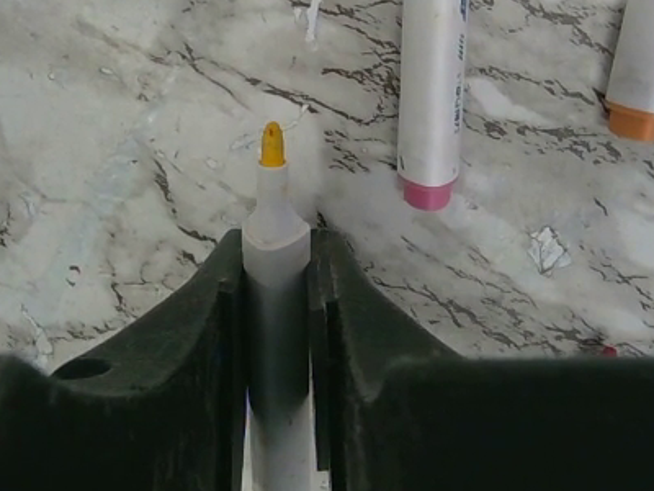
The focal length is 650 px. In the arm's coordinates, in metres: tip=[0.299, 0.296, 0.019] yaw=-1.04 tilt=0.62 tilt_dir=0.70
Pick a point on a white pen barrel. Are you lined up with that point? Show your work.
White pen barrel: pixel (277, 274)
Going straight down, the gripper lands at: (282, 242)
Gap right in the picture ≈ 0.004 m
Gap up in the picture ≈ 0.009 m, ignoring height (the point only appears below the landing spot because of the viewpoint)
Picture right, in the arm's axes = (cos(yaw), sin(yaw)) = (cos(-1.04), sin(-1.04)) = (0.506, -0.862)
Picture up, in the arm's axes = (-sin(yaw), cos(yaw)) = (0.862, 0.506)
Move = gap right × picture right + gap up × picture up = 0.004 × (0.506, -0.862) + 0.009 × (0.862, 0.506) = (0.010, 0.001) m
Target = tip + move = (0.299, 0.296) + (0.010, 0.001) = (0.309, 0.297) m
Distance to move = √(0.010² + 0.001²) = 0.010 m
Lined up (within 0.02 m)? 0.010 < 0.02, so yes
